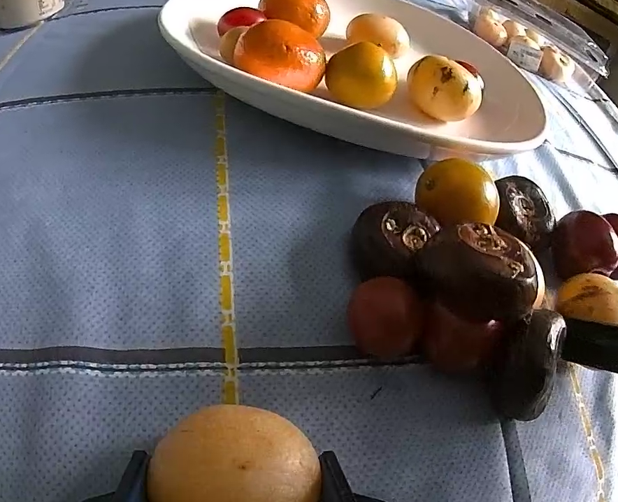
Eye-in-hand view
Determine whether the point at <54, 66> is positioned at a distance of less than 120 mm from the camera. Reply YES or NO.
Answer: NO
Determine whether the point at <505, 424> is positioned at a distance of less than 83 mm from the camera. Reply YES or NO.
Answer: NO
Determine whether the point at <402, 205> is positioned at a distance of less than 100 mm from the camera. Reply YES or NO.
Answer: NO
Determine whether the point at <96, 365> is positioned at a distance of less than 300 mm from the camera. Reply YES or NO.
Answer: YES
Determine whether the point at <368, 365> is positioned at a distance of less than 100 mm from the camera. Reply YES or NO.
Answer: NO
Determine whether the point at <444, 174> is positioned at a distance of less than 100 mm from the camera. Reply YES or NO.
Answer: NO
